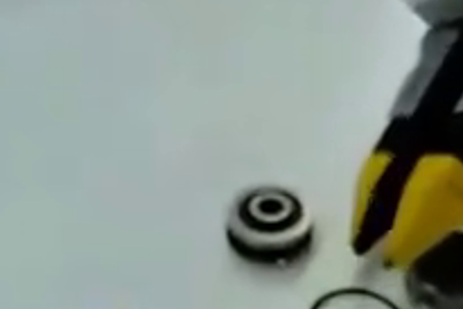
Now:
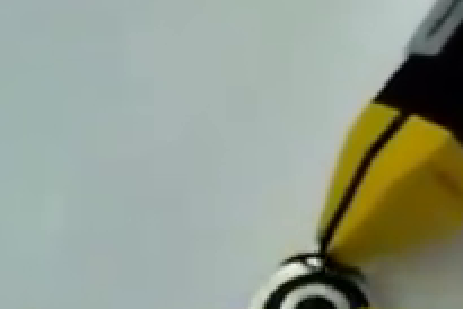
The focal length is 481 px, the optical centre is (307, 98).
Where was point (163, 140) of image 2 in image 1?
[191, 122]
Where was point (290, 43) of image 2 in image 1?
[280, 76]
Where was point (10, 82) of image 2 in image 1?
[73, 79]
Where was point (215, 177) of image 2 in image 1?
[225, 143]
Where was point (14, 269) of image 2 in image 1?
[82, 184]
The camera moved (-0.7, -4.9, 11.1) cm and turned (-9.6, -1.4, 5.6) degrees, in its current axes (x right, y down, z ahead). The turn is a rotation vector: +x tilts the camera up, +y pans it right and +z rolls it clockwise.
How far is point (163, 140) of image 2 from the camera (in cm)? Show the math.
Match in image 1: (191, 122)
Lens distortion: too large to triangulate
Estimated depth ≈ 20.6 cm
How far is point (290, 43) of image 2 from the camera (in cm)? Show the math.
Match in image 1: (280, 76)
Lens distortion: small
Corrected for the turn = (280, 76) rotated by (9.6, 1.4, -5.6) degrees = (285, -4)
Parallax in y = -4 - 43 = -47 px
Pixels from centre = -4 - 98 = -102 px
Depth = (focal length × move down - pixels from centre × move ahead) / parallax = (481 × (-4.9) - (-102) × 11.1) / (-47) = (-2356.9 - (-1132.2)) / (-47) = -1224.7 / (-47) = 26.1 cm
